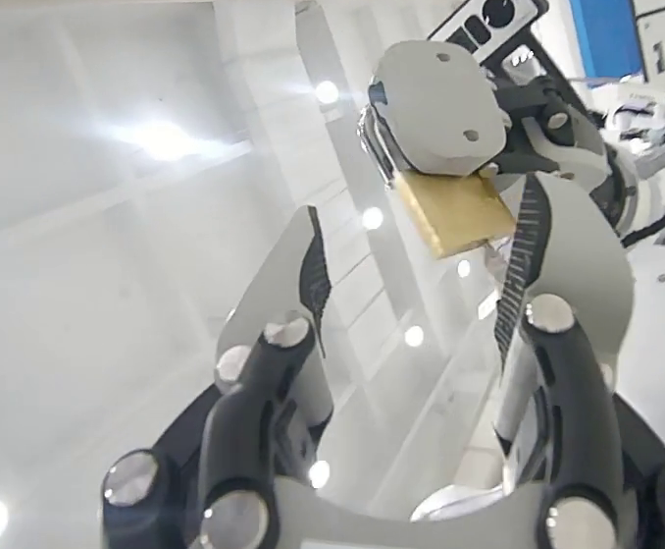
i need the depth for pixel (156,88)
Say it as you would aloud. Three hundred sixty-three centimetres
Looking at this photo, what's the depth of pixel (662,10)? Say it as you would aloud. One hundred fifty-two centimetres
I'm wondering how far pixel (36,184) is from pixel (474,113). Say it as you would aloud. Three hundred fifty-four centimetres
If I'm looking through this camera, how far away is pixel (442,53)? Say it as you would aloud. Eighteen centimetres
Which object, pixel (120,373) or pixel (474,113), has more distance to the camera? Pixel (120,373)
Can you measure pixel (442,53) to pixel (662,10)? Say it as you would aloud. Two hundred four centimetres
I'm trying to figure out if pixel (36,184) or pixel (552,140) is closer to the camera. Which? Pixel (552,140)
